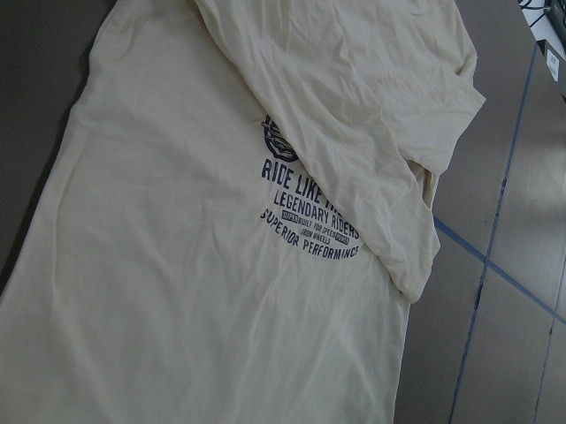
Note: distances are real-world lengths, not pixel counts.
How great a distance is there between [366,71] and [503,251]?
1.435ft

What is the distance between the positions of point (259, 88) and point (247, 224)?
0.340 feet

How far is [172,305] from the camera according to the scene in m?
0.28

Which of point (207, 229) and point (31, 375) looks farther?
point (207, 229)

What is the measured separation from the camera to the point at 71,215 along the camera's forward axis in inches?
9.26

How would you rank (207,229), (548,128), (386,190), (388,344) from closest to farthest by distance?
1. (207,229)
2. (386,190)
3. (388,344)
4. (548,128)

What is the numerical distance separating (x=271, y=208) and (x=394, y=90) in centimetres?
20.3

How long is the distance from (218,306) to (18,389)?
0.427 ft

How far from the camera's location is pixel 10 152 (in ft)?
0.70

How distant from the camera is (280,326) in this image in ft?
1.14

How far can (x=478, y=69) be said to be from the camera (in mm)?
568

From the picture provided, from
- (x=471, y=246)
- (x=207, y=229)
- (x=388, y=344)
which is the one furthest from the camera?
(x=471, y=246)

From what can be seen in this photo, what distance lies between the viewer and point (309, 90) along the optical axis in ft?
1.16

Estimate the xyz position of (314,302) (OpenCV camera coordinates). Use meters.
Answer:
(0.028, 0.080, 0.372)

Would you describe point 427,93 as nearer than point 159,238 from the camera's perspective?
No

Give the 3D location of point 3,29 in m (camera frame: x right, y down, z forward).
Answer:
(-0.143, -0.095, 0.209)

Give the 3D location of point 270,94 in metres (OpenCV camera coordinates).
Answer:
(-0.010, -0.092, 0.317)

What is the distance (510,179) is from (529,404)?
0.47 meters

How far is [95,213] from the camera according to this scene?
9.62 inches

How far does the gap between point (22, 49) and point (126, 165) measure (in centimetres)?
8.0

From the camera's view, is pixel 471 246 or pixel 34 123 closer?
pixel 34 123

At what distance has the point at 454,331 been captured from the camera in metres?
0.57

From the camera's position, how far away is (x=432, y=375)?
1.758 ft
